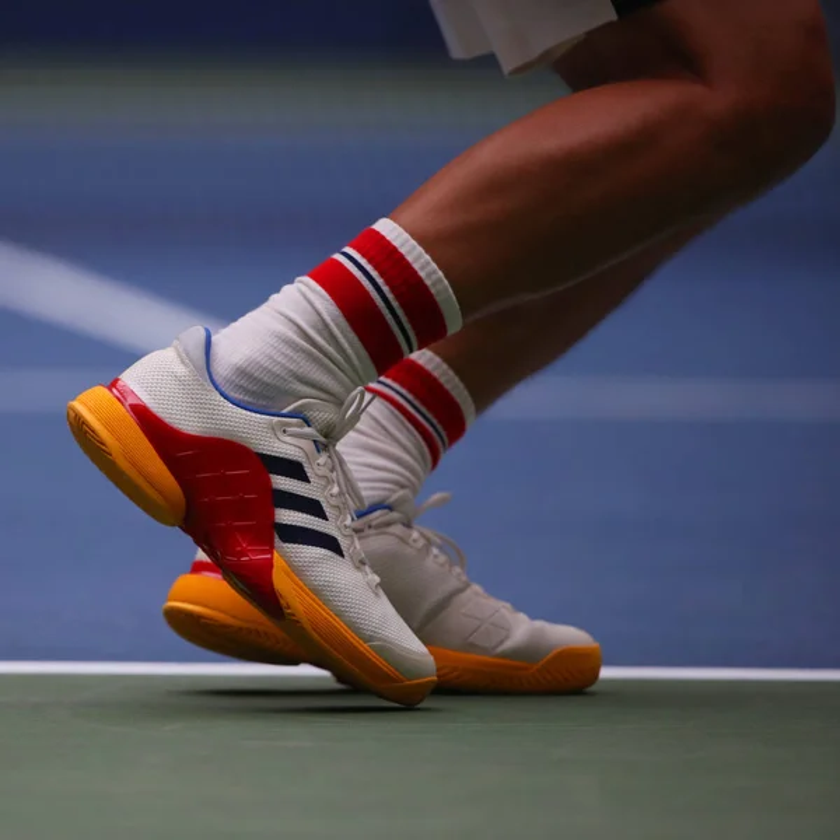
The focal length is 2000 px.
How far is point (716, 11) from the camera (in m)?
1.289
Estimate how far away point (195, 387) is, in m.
1.270
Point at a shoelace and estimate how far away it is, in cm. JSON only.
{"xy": [342, 466], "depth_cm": 133.5}
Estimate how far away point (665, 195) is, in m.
1.288
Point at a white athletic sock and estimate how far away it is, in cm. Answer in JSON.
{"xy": [336, 325], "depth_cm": 127.5}
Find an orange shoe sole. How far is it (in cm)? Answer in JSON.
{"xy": [269, 646], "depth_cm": 143.0}
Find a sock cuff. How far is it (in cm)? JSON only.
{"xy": [427, 401], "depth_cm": 152.4}
